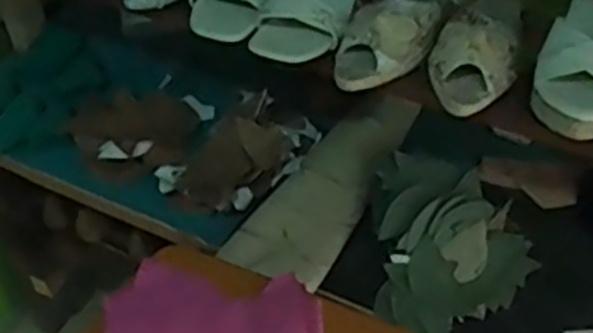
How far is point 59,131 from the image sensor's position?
1.18m

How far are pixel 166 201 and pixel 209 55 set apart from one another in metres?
0.28

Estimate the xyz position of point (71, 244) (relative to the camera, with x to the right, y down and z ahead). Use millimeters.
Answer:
(-406, 142, 1451)

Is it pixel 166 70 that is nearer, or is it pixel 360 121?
pixel 360 121

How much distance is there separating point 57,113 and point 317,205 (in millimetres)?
448

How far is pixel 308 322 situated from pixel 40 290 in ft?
2.70

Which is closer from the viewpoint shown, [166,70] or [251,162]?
[251,162]

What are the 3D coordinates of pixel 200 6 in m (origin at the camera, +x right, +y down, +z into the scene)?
(-0.113, -0.189, 0.954)

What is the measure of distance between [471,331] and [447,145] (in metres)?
0.30

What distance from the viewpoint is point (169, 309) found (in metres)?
0.85

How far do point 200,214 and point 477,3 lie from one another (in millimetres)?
437

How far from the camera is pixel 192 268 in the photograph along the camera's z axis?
87.9 cm

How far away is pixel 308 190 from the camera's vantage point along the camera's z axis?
3.352 ft

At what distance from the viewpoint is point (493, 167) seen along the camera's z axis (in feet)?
3.70

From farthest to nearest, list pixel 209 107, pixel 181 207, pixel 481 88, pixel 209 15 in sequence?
pixel 209 107
pixel 181 207
pixel 209 15
pixel 481 88

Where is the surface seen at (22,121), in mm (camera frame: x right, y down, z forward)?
(-413, -68, 1203)

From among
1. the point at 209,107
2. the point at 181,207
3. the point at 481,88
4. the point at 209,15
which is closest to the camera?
the point at 481,88

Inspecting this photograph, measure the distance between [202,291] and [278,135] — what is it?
327 millimetres

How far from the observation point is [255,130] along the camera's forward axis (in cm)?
111.5

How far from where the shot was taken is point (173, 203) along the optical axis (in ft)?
3.54

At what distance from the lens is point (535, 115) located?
832mm

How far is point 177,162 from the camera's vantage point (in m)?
1.13

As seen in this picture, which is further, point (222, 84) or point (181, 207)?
point (222, 84)
